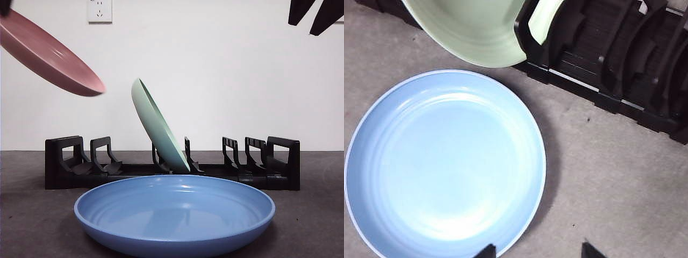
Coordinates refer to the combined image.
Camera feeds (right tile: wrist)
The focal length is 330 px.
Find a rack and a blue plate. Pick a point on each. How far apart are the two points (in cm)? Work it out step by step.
Rack: at (642, 66), depth ≈ 32.3 cm
Blue plate: at (443, 169), depth ≈ 34.2 cm
Difference in the image plane ≈ 22.3 cm
Depth difference = 34.2 - 32.3 = 1.9 cm
Total distance = √(difference in the image plane² + depth difference²) = √(22.3² + 1.9²) = 22.4 cm
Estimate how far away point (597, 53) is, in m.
0.338
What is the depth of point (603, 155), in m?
0.328
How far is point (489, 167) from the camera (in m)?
0.336
